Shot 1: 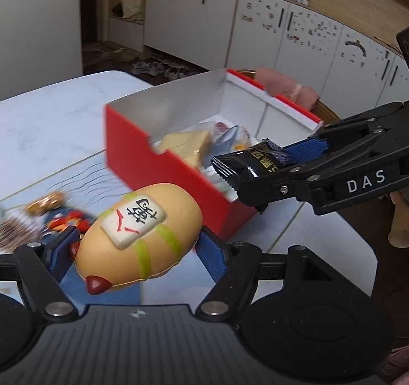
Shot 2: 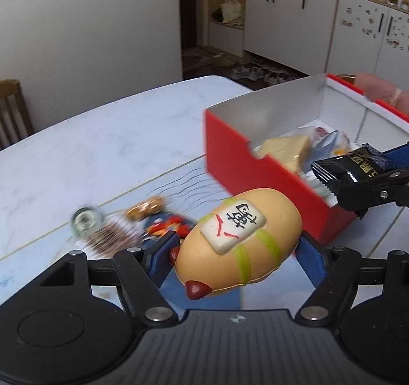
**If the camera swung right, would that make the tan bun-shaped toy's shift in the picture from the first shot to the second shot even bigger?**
no

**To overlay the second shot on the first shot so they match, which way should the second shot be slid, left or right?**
left

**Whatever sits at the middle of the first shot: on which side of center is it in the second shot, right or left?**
right

